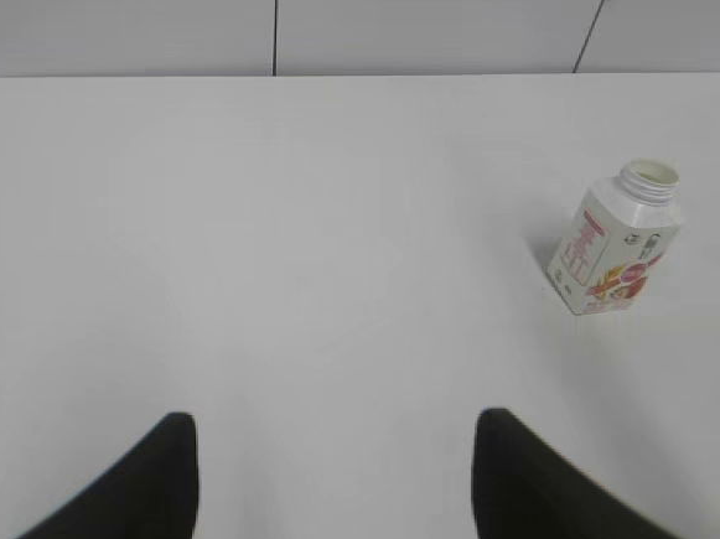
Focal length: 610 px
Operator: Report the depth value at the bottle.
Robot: Approximately 378 millimetres
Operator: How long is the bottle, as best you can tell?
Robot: Approximately 123 millimetres
